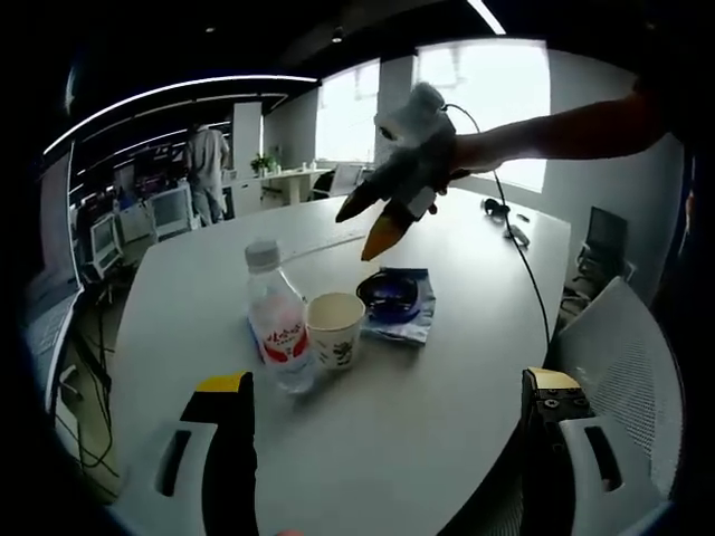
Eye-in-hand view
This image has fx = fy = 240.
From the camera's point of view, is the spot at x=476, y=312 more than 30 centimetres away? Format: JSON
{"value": true}

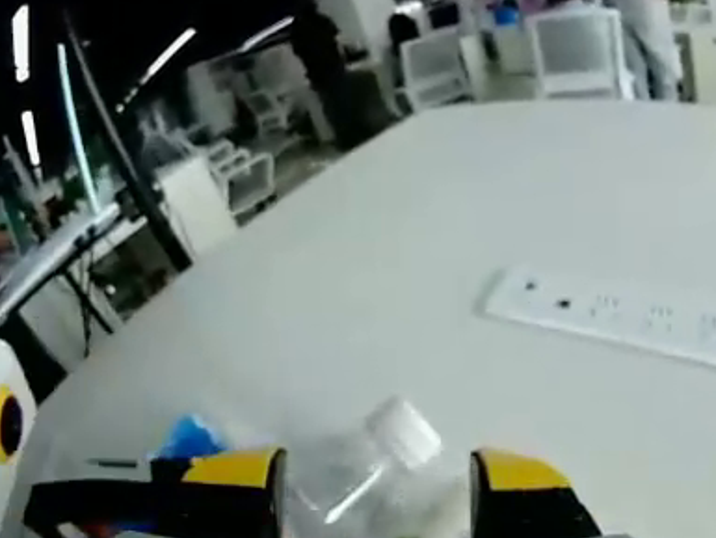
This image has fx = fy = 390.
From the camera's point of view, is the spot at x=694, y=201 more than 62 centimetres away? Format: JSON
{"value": false}

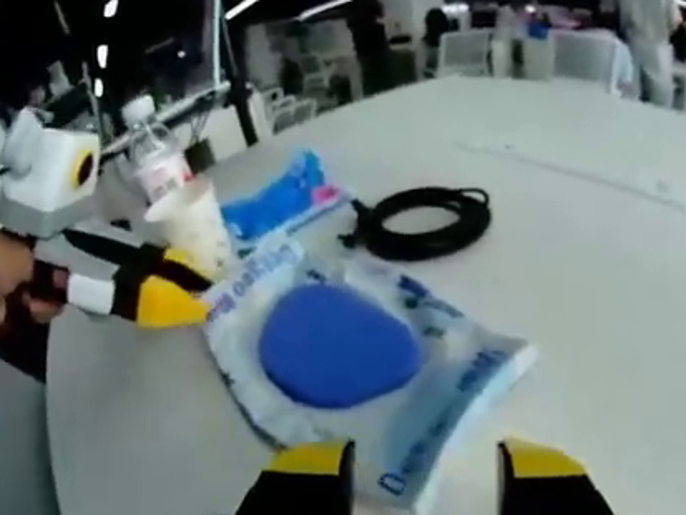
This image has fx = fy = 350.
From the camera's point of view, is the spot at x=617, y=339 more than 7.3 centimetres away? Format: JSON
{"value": true}

